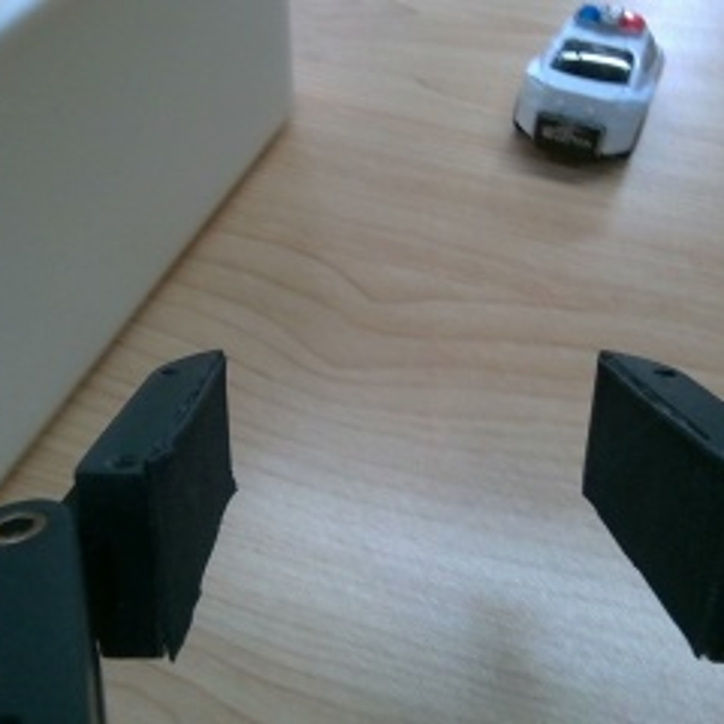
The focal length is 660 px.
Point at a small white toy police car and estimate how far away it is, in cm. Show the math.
Location: (589, 82)
Opposite edges: (532, 61), (649, 101)
Apparent span = sqrt((649 - 532)^2 + (101 - 61)^2) = 124 px
True span: about 3.9 cm
Distance from the camera = focal length * true span / apparent span = 660 * 3.9 / 124 = 20.8 cm
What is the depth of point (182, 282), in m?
0.199
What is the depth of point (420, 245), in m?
0.202
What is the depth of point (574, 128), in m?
0.204
